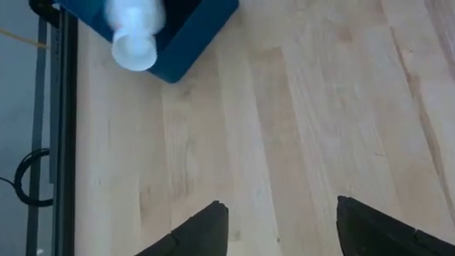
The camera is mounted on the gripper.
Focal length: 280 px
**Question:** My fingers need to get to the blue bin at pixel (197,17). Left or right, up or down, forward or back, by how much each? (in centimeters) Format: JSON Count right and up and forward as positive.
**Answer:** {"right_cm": -8.6, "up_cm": 10.4, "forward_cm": 30.8}

